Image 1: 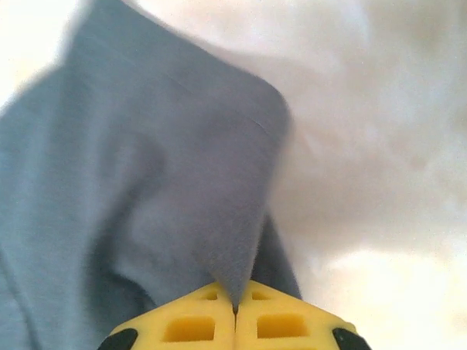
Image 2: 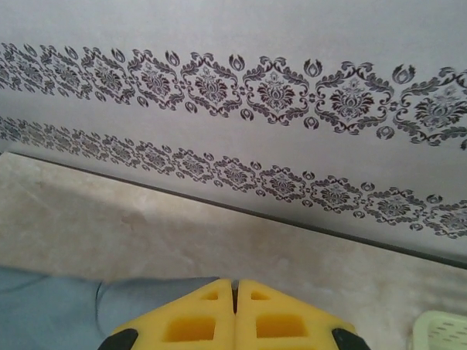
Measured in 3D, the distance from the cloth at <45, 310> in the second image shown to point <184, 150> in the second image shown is 11 inches.
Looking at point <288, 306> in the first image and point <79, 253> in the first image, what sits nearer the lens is point <288, 306> in the first image.
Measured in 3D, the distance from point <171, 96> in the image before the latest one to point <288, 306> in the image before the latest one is 4 inches.
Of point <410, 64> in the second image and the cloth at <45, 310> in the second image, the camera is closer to point <410, 64> in the second image.
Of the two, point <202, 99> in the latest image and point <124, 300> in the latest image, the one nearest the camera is point <202, 99> in the latest image.
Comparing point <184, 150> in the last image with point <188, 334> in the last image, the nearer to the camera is point <188, 334> in the last image.
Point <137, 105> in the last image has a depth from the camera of 13 inches.
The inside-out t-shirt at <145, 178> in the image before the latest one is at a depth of 5 inches.
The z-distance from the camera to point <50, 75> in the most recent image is 14 inches.
